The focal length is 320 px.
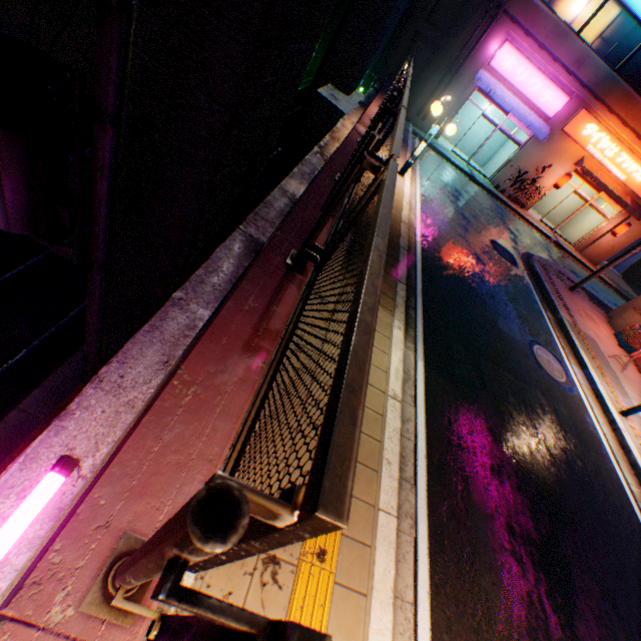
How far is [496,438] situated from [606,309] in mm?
14505

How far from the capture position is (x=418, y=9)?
17.6 metres

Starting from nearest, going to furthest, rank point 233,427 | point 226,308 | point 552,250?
point 233,427
point 226,308
point 552,250

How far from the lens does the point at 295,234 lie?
3.44 meters

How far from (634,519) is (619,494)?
41cm

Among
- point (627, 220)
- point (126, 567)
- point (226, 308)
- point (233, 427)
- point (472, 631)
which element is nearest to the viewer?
point (126, 567)

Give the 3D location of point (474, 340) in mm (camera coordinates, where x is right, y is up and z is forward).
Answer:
(3268, -415, 6812)

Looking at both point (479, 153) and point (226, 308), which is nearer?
point (226, 308)

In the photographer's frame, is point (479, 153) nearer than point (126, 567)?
No

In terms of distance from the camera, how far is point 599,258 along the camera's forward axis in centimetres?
2138

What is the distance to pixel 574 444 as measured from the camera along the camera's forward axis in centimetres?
632

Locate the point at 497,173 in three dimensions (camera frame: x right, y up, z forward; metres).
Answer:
(10.95, 9.08, 19.84)

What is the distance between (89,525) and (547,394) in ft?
27.1

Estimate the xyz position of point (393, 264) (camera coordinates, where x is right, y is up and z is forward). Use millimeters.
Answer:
(1475, 1129, 6512)

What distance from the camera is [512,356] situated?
729cm

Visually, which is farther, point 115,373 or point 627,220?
point 627,220

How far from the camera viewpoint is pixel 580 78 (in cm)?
1608

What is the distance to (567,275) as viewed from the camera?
1503 cm

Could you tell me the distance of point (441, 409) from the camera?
4.89 m

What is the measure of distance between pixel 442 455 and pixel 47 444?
13.8 feet

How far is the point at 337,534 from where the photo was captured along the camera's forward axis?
2799 mm

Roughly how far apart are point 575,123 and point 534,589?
73.4ft

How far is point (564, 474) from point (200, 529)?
7.11 metres
